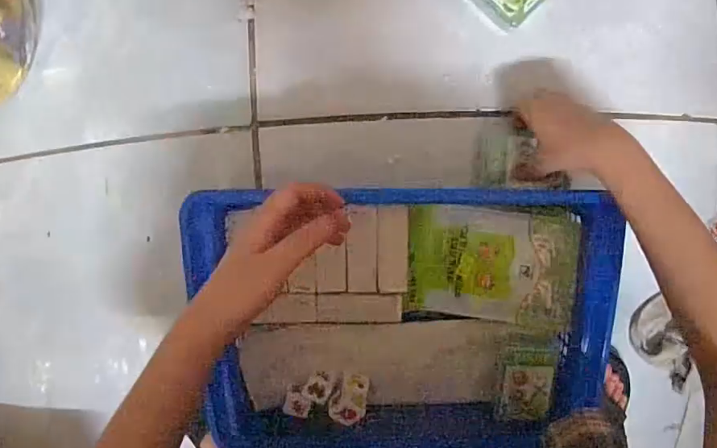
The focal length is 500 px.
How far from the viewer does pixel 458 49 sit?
43.1 centimetres

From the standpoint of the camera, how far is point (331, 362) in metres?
0.476

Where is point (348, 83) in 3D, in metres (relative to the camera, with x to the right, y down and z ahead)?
(-0.010, -0.129, 0.443)

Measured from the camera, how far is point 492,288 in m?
0.433

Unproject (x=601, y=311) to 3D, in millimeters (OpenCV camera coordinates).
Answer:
(214, 78, 395)

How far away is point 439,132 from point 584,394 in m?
0.286

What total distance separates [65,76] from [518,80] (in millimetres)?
463

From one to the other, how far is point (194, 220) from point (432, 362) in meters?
0.266

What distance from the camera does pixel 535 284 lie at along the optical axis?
1.376 ft

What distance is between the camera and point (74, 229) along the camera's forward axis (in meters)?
0.483

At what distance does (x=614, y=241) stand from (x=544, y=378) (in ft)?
0.500

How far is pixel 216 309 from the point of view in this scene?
11.66 inches

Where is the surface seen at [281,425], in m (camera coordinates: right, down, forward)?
(-0.081, 0.206, 0.474)

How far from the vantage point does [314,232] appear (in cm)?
31.4

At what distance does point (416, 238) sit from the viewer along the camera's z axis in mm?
450

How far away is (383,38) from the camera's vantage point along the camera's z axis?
43.3 centimetres
